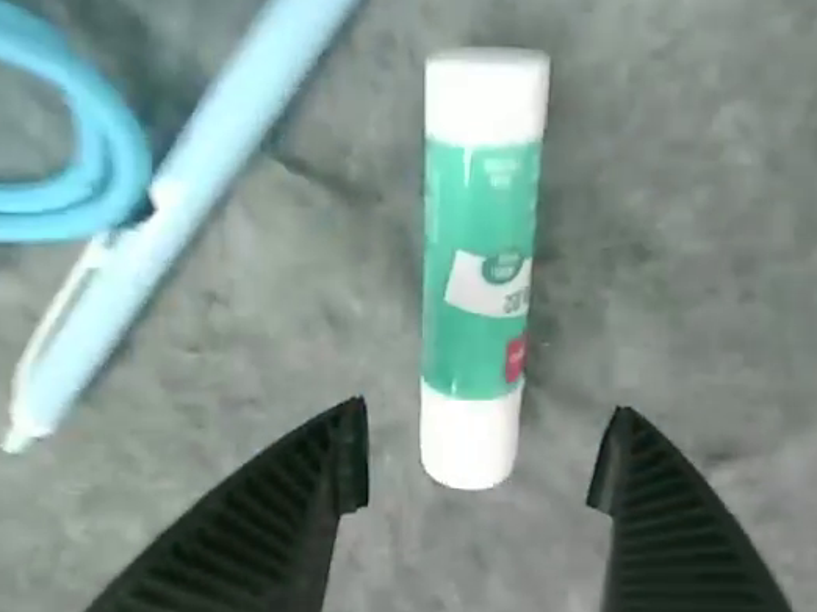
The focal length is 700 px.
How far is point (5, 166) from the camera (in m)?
0.14
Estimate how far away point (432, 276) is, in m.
0.13
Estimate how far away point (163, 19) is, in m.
0.13
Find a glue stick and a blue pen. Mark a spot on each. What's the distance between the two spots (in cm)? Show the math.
Glue stick: at (484, 251), depth ≈ 12.6 cm
Blue pen: at (216, 157), depth ≈ 13.1 cm
Difference in the image plane ≈ 5.3 cm
Depth difference = 13.1 - 12.6 = 0.5 cm
Distance = √(difference in the image plane² + depth difference²) = √(5.3² + 0.5²) = 5.3 cm
